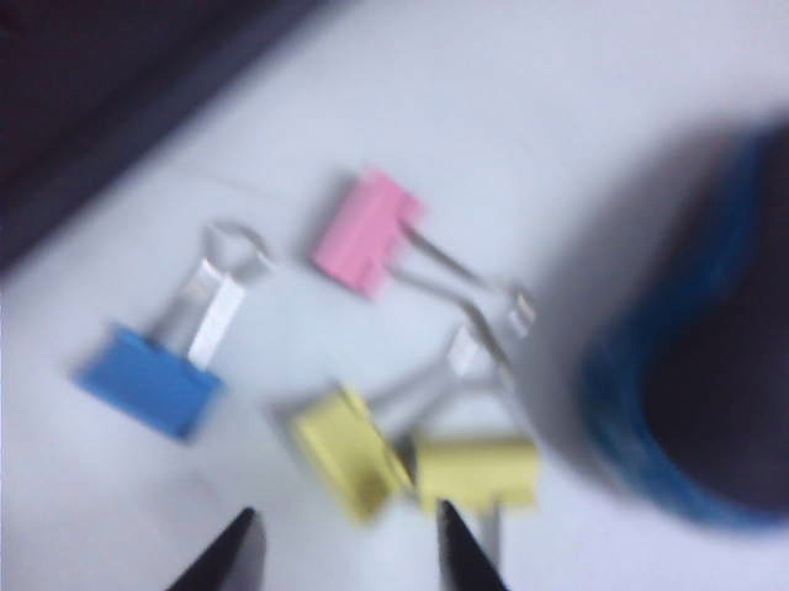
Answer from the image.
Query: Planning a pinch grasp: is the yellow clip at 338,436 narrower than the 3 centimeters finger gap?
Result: yep
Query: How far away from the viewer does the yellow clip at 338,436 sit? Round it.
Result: From where the picture was taken, the yellow clip at 338,436 is about 12 centimeters away.
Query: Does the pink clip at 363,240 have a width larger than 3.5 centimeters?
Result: nope
